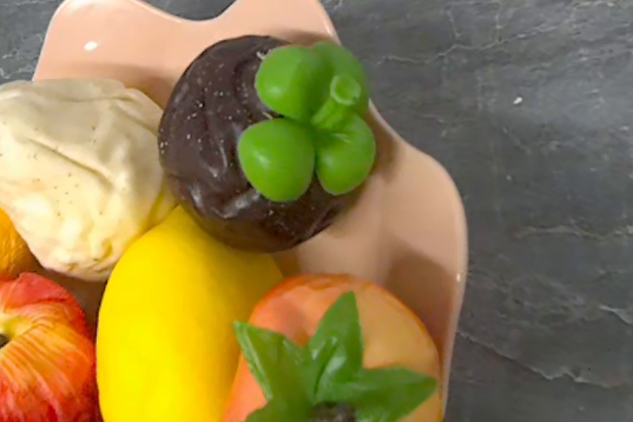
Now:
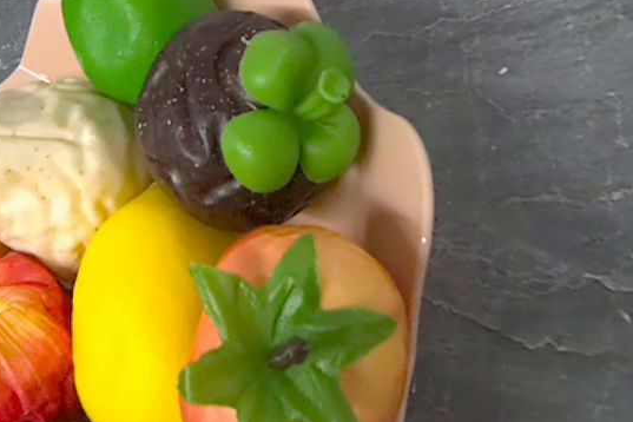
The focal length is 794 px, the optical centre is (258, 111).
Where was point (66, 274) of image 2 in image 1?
[90, 288]
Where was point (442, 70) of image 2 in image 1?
[456, 97]
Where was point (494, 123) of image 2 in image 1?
[509, 152]
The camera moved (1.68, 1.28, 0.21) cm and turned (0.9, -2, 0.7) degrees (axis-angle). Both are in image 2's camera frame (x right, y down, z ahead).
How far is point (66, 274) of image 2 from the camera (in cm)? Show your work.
Same point in image 1: (90, 288)
Lens distortion: small, but non-square pixels can throw off triangulation
Estimated depth ≈ 27.3 cm
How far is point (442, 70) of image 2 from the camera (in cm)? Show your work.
Same point in image 1: (456, 97)
Lens distortion: small
Corrected for the turn = (456, 97) rotated by (-0.9, 2, -0.7) degrees = (486, 107)
Shift in x = 486 − 442 = 44 px
Pixels from centre = 486 − 258 = 228 px
Depth = (focal length × move right − pixels from centre × move ahead) / shift = (794 × 1.68 − 228 × 0.21) / 44 = (1333.92 − 47.88) / 44 = 1286.04 / 44 = 29.2 cm
